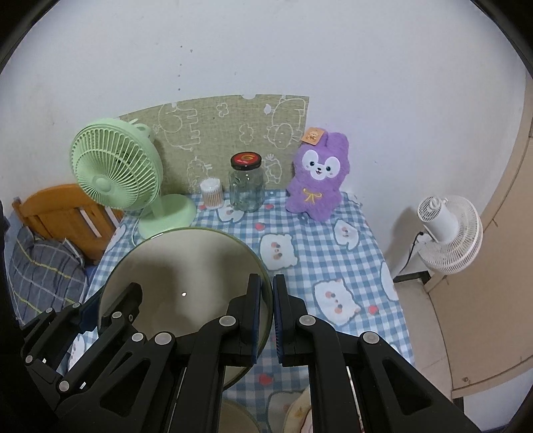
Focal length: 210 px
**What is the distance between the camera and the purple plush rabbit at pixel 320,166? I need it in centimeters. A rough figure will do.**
I'd estimate 44 centimeters.

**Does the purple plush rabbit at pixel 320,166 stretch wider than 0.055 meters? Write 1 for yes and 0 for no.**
1

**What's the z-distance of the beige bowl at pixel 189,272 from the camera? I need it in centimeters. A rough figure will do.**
Looks like 16 centimeters.

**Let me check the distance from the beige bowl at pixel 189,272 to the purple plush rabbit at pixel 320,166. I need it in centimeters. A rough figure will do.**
roughly 39 centimeters

